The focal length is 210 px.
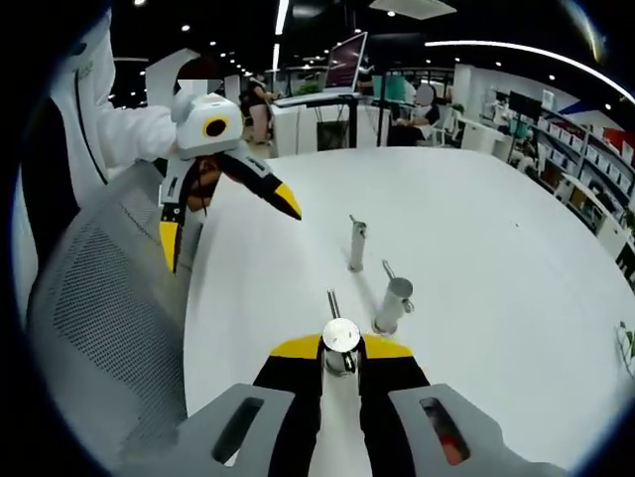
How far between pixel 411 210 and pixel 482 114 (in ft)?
16.969

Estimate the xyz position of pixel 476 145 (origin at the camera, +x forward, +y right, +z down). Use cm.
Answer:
(234.3, 218.3, -146.1)

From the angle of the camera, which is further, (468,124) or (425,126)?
(468,124)

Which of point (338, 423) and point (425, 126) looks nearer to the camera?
point (338, 423)

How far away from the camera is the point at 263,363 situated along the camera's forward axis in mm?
161

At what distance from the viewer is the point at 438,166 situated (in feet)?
1.716

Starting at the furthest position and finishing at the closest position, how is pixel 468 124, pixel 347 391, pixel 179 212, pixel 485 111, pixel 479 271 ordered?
pixel 485 111
pixel 468 124
pixel 479 271
pixel 179 212
pixel 347 391

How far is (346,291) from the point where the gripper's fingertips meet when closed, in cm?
9.8

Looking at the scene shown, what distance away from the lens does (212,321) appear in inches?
7.46

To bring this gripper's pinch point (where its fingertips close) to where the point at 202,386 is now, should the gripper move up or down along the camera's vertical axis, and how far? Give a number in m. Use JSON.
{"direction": "down", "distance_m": 0.068}

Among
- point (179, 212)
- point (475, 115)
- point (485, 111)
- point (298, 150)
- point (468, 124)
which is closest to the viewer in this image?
point (179, 212)

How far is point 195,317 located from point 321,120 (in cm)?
203.8

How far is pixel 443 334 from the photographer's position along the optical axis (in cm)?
17.5

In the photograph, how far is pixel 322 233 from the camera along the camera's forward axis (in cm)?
29.8

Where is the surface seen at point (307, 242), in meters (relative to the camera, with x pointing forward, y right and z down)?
(0.283, -0.030, -0.001)

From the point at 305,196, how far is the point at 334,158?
8.85 inches

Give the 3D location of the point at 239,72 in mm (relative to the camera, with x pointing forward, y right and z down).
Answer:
(3532, -2196, -4181)

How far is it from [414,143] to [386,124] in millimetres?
472

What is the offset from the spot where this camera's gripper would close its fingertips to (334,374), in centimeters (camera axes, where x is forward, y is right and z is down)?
(2.9, 0.0, 4.7)

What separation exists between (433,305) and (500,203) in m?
0.386

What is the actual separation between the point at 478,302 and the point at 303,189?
1.157ft

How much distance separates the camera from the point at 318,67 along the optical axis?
3635 millimetres

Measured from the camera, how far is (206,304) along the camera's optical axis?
205 mm

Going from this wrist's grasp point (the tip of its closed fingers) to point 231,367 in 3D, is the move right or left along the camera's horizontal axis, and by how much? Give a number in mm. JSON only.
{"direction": "left", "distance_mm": 93}

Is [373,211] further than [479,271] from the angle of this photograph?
Yes

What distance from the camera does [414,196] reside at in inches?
14.93

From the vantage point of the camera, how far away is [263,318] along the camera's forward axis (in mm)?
196
